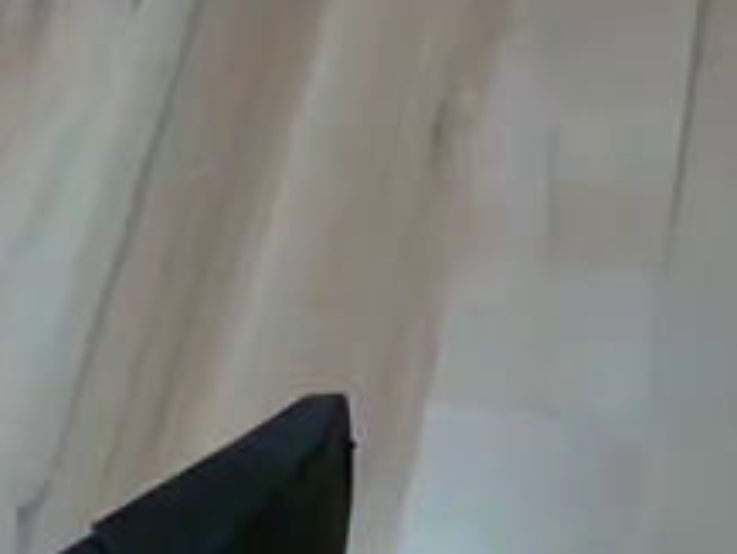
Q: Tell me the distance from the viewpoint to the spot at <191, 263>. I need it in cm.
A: 24.9 cm
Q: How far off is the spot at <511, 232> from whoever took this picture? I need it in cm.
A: 23.3 cm
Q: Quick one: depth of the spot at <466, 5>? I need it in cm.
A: 25.8 cm
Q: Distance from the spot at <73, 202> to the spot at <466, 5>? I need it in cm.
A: 10.2 cm
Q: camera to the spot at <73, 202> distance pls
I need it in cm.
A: 26.3 cm
